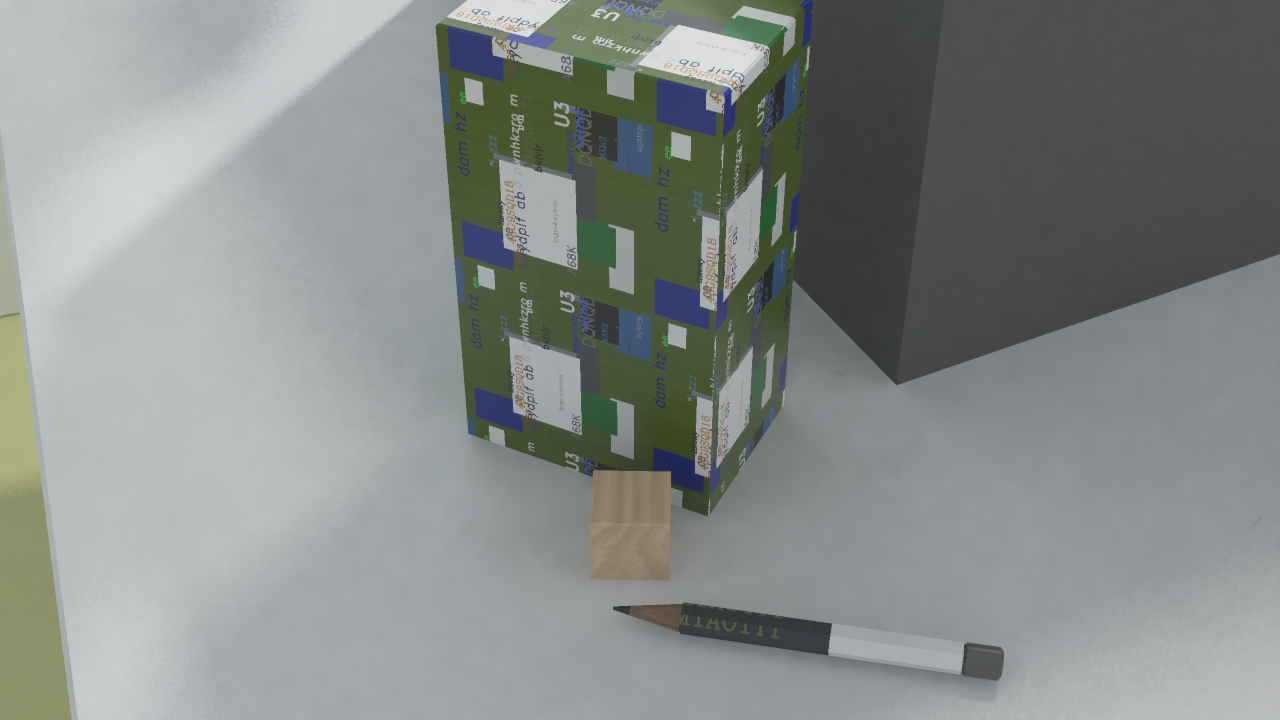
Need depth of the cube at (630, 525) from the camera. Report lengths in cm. 52.5cm
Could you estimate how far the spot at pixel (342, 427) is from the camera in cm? 59.8cm
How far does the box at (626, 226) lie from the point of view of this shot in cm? 50.6cm
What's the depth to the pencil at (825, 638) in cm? 51.0cm
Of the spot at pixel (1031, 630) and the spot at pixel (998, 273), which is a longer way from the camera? The spot at pixel (998, 273)
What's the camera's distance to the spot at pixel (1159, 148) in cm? 60.9cm
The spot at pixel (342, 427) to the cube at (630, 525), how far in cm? 12.8cm
